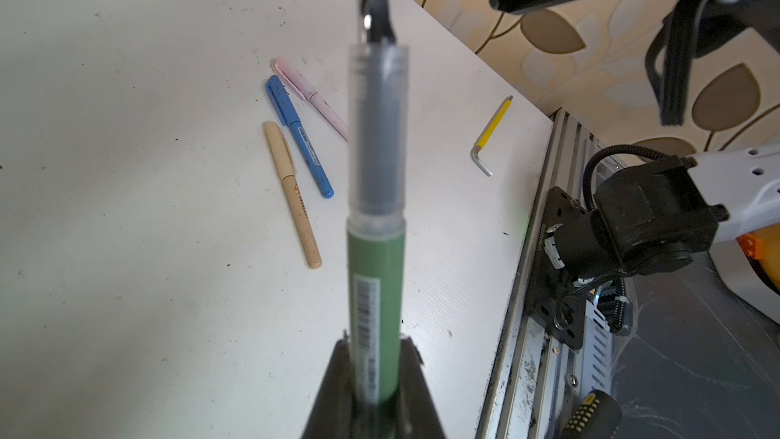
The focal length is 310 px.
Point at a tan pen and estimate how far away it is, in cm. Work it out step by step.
Location: (279, 149)
Opposite edges: (270, 121), (316, 268)
Apparent span = √((316 - 270)² + (268 - 121)²) = 154 px
Actual span ≈ 13.8 cm
Distance = focal length × actual span / apparent span = 310 × 13.8 / 154 = 27.8 cm
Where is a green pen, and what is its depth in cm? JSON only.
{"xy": [376, 352], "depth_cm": 6.7}
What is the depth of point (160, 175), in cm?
24.9
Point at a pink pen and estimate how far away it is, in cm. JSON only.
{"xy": [286, 69], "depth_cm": 35.1}
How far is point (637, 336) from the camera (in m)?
0.379
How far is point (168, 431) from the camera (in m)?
0.185
